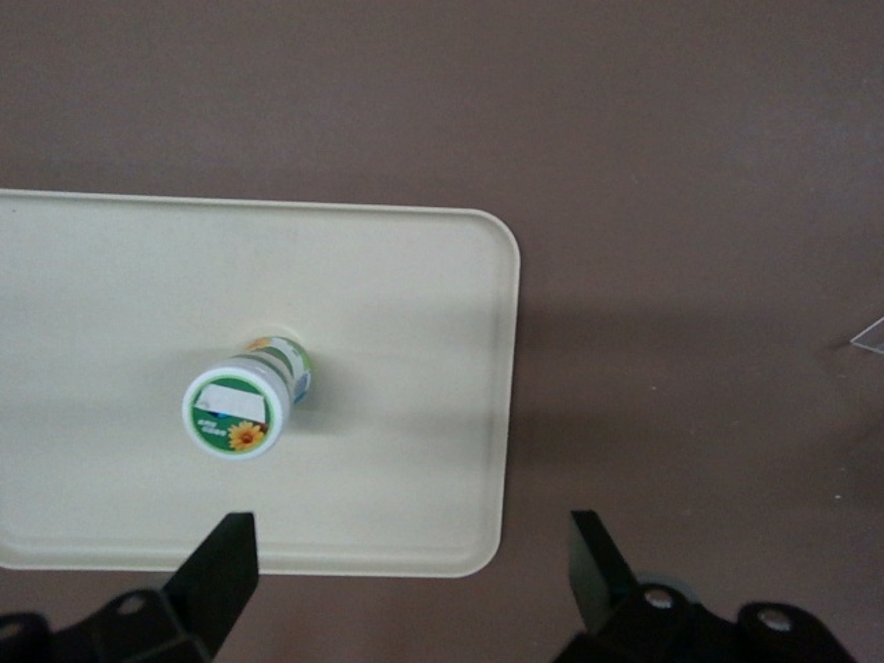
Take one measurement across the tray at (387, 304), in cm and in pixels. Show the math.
Physical size ≈ 22.2 cm
Edge pixels: (254, 513), (260, 204)
Size in the image = √((260 − 254)² + (513 − 204)²) = 309 px
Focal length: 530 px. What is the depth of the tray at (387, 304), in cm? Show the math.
Distance from the camera = focal length × physical size ÷ size in the image = 530 × 22.2 ÷ 309 = 38.1 cm
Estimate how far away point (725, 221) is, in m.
0.357
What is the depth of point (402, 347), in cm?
36.6
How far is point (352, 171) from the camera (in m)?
0.342
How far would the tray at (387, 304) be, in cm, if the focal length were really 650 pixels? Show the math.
Distance from the camera = focal length × physical size ÷ size in the image = 650 × 22.2 ÷ 309 = 46.7 cm
